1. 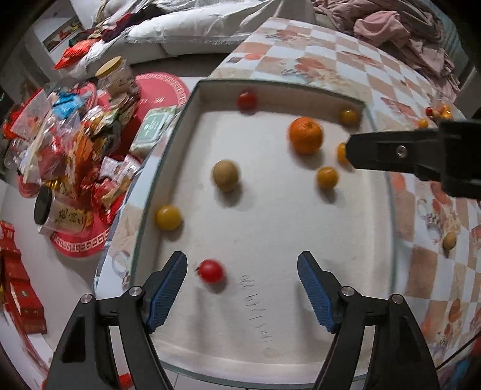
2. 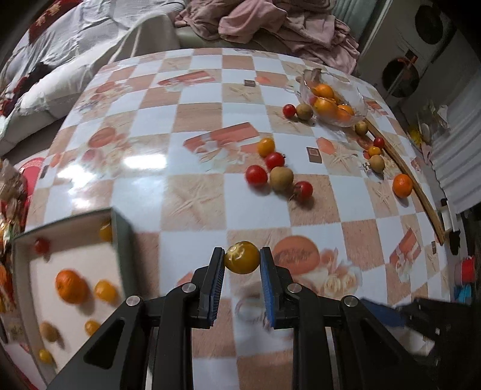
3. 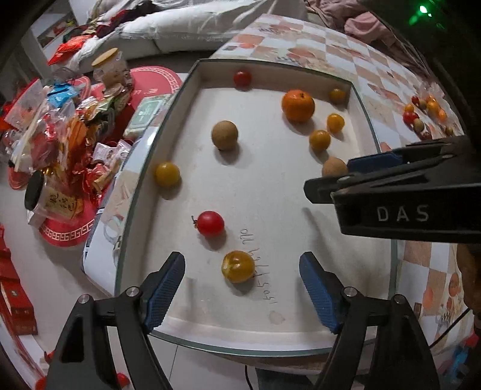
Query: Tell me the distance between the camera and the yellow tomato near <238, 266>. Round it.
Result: 12 cm
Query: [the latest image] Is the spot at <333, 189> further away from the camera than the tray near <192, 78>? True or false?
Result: False
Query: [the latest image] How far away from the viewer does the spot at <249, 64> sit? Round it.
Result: 19 cm
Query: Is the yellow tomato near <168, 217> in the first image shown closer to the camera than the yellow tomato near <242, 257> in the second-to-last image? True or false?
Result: False
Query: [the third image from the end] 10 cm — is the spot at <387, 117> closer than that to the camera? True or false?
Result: False
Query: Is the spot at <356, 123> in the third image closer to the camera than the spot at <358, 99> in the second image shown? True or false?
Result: True
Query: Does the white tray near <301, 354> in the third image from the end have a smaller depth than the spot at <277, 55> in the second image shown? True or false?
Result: True
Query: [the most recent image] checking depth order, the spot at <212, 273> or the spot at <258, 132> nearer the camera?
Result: The spot at <212, 273>
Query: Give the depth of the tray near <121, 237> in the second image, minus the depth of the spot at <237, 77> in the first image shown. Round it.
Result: -9 cm
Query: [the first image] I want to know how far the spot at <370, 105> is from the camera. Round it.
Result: 20 cm
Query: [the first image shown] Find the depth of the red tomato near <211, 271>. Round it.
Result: 13 cm
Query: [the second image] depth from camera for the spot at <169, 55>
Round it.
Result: 30 cm
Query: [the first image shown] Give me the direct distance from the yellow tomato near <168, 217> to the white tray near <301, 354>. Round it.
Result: 17 cm
